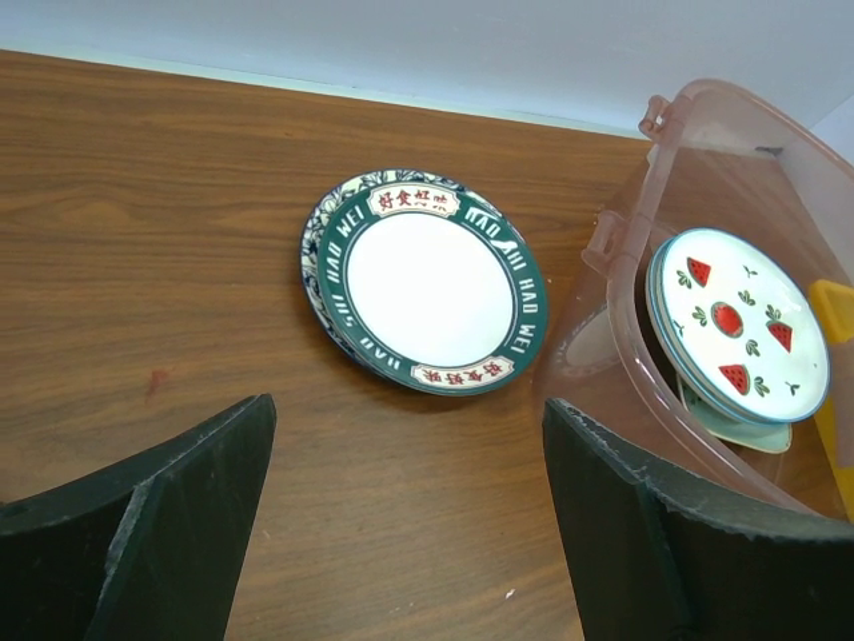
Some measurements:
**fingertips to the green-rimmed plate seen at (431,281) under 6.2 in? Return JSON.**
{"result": false}

